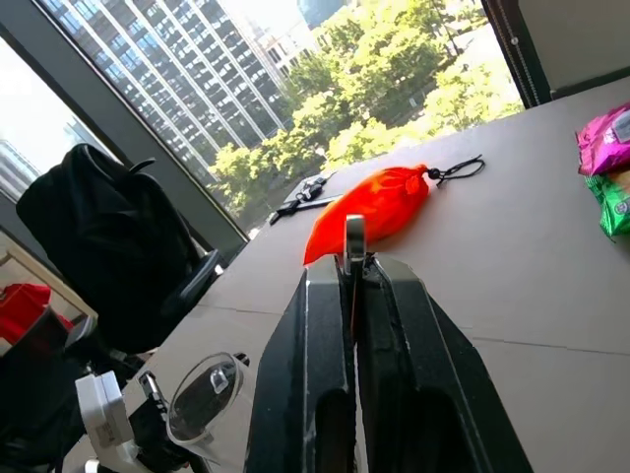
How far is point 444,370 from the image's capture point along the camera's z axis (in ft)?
0.201

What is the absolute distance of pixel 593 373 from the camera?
24.8 cm

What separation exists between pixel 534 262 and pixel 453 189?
185 millimetres

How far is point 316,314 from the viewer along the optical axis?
7.1 centimetres

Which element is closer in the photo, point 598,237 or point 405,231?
point 598,237

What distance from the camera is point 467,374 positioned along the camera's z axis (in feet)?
0.202

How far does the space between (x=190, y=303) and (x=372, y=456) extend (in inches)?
33.64

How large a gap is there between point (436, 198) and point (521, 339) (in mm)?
256

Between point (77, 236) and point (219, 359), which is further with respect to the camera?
point (77, 236)

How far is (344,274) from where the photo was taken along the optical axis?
0.086 m

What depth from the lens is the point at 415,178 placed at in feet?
1.741

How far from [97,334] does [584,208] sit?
1.029 meters

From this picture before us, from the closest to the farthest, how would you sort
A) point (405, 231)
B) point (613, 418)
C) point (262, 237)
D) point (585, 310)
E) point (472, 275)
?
point (613, 418) → point (585, 310) → point (472, 275) → point (405, 231) → point (262, 237)

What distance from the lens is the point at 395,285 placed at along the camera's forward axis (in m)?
0.076

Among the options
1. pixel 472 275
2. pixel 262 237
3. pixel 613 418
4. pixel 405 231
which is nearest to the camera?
pixel 613 418

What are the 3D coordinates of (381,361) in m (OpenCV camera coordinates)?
(0.011, 0.019, 0.064)

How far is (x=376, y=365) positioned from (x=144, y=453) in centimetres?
30.0

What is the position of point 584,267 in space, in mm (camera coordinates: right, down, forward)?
(215, 18, 311)

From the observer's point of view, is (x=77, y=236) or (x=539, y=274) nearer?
(x=539, y=274)

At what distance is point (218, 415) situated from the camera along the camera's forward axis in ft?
0.811

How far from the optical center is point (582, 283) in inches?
11.87

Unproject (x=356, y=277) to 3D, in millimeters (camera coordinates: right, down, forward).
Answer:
(10, 7, 85)

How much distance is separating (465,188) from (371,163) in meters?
0.311
